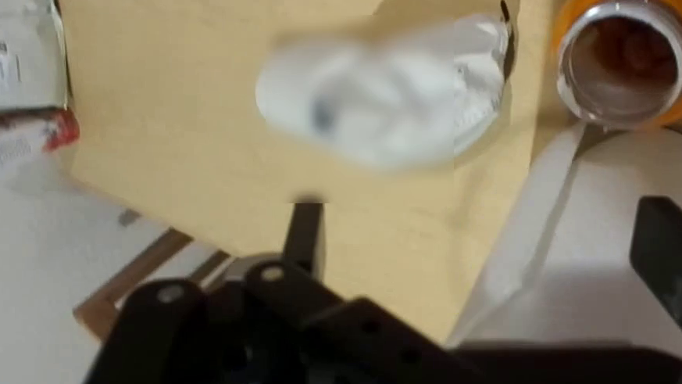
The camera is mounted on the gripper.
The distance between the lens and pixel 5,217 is 104 cm.
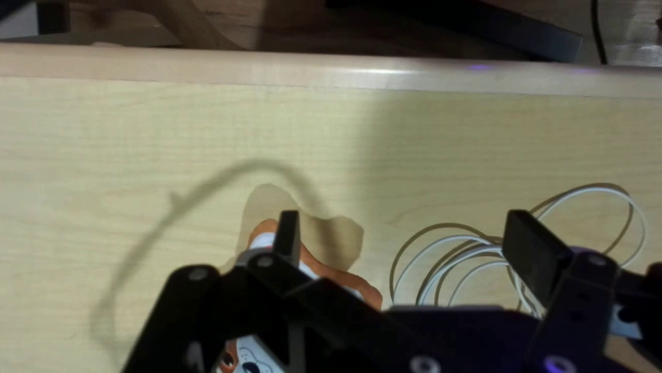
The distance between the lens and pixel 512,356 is 8 cm.
